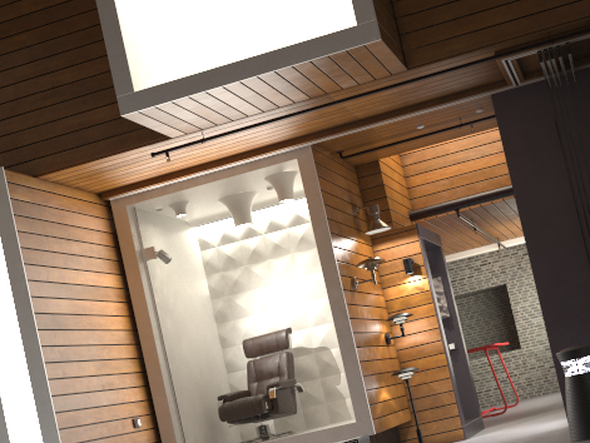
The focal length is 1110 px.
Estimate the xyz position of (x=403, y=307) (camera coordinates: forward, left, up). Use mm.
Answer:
(11542, -1139, -895)

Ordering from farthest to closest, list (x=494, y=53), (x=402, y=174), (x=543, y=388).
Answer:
(x=543, y=388) > (x=402, y=174) > (x=494, y=53)

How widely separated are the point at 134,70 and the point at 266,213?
3.84m

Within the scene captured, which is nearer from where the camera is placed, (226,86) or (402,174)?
(226,86)

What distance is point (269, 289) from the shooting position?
11.9 m

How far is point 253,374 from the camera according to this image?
11.4 m

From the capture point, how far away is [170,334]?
10855mm

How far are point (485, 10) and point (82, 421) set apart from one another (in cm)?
459

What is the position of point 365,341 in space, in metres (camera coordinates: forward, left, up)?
(10.31, -0.65, -1.12)

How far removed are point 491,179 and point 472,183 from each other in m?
0.23

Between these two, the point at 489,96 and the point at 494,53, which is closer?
the point at 494,53

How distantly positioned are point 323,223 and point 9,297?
111 inches

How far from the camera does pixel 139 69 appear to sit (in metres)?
8.54

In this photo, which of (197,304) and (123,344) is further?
(197,304)

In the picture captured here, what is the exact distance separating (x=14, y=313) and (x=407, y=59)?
3675 millimetres

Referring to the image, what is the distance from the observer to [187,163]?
10.2 meters

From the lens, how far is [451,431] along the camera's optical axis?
444 inches

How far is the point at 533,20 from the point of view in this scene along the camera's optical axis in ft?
27.7

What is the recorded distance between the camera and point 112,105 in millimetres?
9406

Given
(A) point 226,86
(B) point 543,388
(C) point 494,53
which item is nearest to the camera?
(A) point 226,86

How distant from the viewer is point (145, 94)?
27.2 feet

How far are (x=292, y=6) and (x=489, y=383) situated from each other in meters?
10.7

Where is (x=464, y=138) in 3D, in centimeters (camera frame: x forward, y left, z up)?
(1296, -197, 97)
